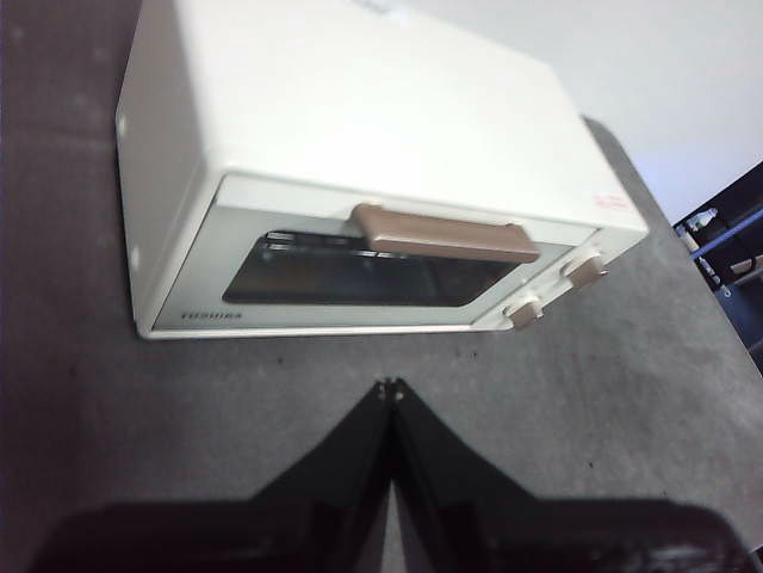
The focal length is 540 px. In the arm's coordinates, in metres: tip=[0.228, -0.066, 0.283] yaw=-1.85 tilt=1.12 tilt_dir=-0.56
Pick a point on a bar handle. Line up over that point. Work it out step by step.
Bar handle: at (444, 234)
Where the gripper would land: below the image
Gap right in the image ≈ 0.079 m
Gap up in the image ≈ 0.165 m
Image right, in the arm's axes = (cos(yaw), sin(yaw)) = (cos(-1.85), sin(-1.85)) = (-0.276, -0.961)
Image up, in the arm's axes = (-sin(yaw), cos(yaw)) = (0.961, -0.276)
Move = gap right · image right + gap up · image up = 0.079 · (-0.276, -0.961) + 0.165 · (0.961, -0.276) = (0.137, -0.121) m
Target = tip + move = (0.228, -0.066) + (0.137, -0.121) = (0.365, -0.187) m
Distance to move = √(0.137² + (-0.121)²) = 0.183 m
Lined up to begin with (within 0.02 m)? 0.183 ≥ 0.02, so no
